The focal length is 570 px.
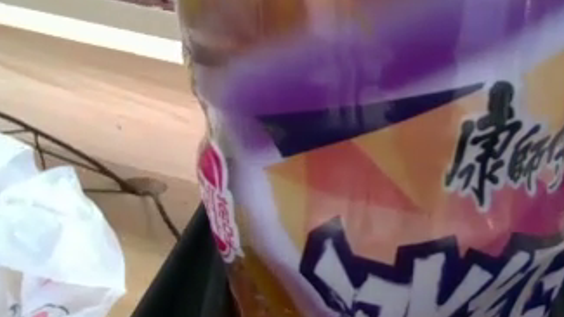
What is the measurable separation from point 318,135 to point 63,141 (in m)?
0.66

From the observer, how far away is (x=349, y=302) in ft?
0.23

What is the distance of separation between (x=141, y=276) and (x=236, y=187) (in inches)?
16.59

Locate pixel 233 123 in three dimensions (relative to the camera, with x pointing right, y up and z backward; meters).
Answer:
(-0.006, 0.004, -0.068)

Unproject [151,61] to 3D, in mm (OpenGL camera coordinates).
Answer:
(-132, 99, -608)

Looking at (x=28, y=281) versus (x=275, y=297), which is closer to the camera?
(x=275, y=297)

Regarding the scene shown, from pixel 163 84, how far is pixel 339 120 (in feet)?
1.87

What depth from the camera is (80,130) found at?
66.2 cm

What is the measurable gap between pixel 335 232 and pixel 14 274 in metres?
0.39

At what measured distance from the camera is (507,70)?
0.06 meters

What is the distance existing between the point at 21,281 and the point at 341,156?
1.271ft

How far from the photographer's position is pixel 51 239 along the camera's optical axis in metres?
0.35

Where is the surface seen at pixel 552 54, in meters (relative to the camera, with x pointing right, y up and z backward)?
(0.029, 0.011, -0.060)

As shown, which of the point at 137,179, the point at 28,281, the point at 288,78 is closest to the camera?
the point at 288,78

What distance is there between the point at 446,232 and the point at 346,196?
0.01m

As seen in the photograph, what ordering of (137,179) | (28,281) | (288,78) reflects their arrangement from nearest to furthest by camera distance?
(288,78) < (28,281) < (137,179)

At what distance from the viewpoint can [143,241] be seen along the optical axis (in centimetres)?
51.9

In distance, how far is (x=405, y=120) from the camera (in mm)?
61

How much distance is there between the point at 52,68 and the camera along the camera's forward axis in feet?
2.11

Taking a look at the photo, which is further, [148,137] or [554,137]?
[148,137]

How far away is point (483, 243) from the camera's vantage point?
0.223 ft

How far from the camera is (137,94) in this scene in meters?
0.63

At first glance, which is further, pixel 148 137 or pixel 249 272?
pixel 148 137
